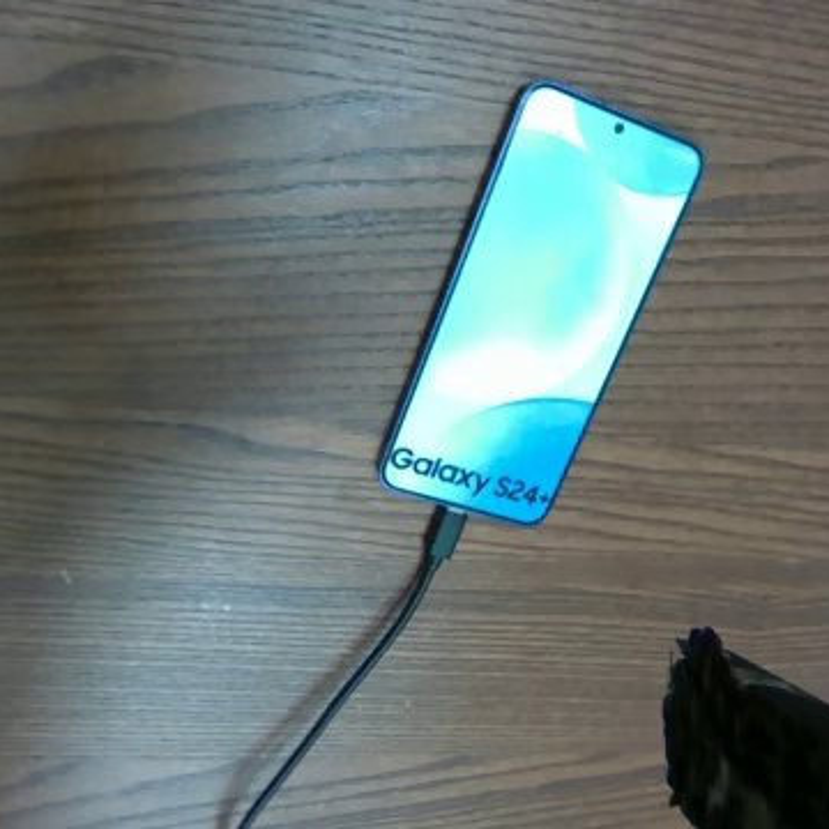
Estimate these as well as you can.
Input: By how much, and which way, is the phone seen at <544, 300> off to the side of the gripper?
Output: Best guess: 0.083 metres to the right.
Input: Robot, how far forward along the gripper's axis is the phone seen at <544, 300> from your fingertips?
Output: 0.206 metres ahead.
